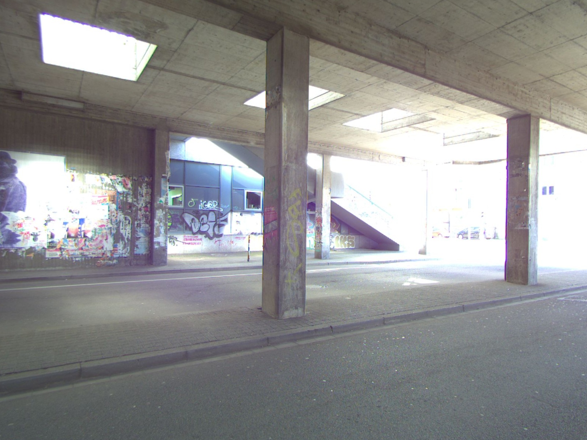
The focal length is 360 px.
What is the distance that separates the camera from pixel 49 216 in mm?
10568

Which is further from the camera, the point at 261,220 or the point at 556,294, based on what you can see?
the point at 556,294

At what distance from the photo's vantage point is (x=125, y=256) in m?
11.7

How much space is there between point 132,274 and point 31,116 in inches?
209

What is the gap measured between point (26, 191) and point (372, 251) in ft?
48.5

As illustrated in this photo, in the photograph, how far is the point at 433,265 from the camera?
1349cm

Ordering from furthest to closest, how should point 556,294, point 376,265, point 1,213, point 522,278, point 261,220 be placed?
1. point 376,265
2. point 1,213
3. point 522,278
4. point 556,294
5. point 261,220

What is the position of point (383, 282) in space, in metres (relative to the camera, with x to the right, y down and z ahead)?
(2.22, 1.50, 9.10)

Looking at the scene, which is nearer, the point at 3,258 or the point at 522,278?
the point at 522,278

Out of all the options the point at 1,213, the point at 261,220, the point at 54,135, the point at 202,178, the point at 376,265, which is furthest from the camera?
the point at 202,178

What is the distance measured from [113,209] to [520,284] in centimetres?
1160

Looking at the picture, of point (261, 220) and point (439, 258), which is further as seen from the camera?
point (439, 258)

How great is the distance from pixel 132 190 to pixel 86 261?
8.42ft

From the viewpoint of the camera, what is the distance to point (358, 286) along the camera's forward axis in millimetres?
8578

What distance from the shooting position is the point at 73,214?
10901 mm

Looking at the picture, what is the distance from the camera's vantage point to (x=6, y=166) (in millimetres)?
10002

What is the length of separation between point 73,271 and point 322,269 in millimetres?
7447

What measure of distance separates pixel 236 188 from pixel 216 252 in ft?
11.0

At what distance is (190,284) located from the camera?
340 inches

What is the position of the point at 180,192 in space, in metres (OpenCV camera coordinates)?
(-5.07, -1.19, 16.17)

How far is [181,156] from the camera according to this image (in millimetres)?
16113

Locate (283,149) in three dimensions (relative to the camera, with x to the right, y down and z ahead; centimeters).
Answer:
(-15, -98, 526)

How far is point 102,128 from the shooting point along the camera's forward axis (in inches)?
447
